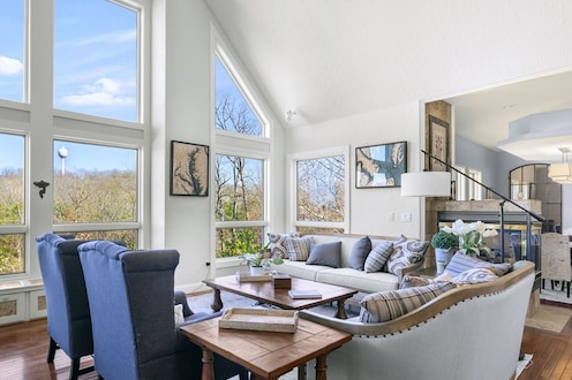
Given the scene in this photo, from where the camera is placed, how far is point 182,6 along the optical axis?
205 inches

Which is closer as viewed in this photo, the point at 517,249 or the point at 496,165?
the point at 517,249

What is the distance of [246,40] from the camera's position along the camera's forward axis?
5691 millimetres

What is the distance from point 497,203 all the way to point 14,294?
5761 mm

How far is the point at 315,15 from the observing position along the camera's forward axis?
480cm

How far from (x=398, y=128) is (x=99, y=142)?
13.5 feet

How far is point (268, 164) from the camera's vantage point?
6.50m

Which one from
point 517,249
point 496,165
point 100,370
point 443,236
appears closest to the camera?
point 100,370

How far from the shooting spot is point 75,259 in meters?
2.26

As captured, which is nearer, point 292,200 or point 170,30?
point 170,30

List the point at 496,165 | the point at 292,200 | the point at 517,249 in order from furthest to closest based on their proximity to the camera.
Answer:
the point at 496,165 > the point at 292,200 > the point at 517,249

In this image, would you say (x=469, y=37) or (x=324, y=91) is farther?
(x=324, y=91)

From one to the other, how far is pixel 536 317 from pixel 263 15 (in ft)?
16.7

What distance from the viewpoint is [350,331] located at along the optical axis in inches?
67.9

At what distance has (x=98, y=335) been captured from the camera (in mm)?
2064

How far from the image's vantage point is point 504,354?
200 cm

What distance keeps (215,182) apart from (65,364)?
3336mm

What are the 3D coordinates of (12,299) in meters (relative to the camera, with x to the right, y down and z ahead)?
(-2.91, 1.17, 3.60)

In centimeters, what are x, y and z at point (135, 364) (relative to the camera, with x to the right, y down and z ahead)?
(-74, 86, 171)

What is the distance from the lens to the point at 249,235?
6.20 meters

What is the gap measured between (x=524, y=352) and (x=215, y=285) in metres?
2.85

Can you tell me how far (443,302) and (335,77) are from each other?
14.3 ft

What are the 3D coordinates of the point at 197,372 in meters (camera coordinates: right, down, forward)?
(-0.49, 1.00, 1.92)
